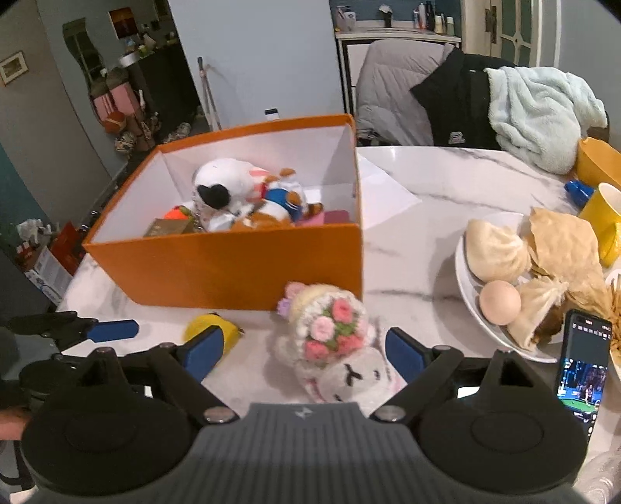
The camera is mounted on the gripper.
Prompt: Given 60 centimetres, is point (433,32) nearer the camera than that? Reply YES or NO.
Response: NO

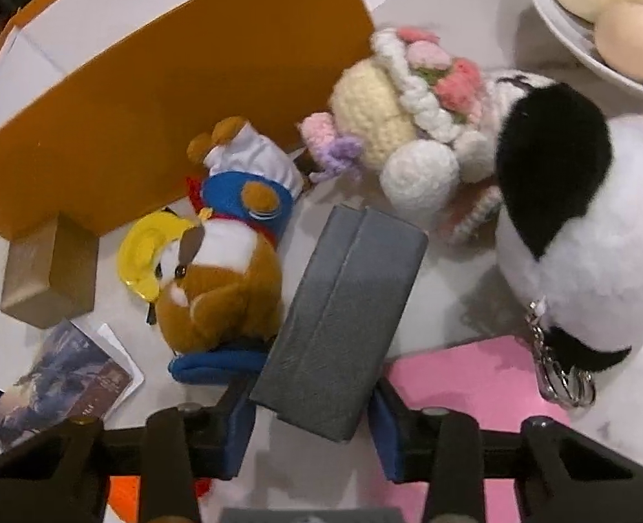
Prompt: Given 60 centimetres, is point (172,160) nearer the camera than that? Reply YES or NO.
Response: YES

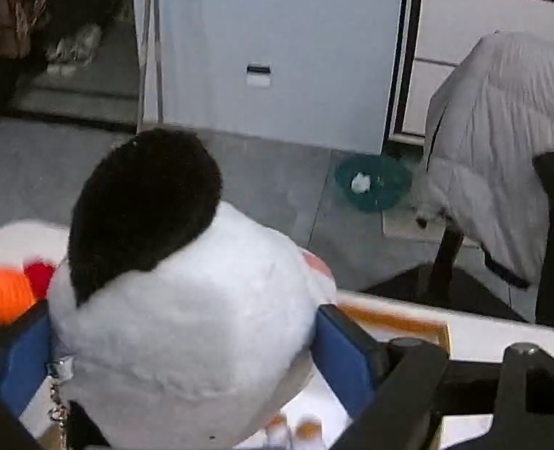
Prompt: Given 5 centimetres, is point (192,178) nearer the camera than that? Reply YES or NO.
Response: NO

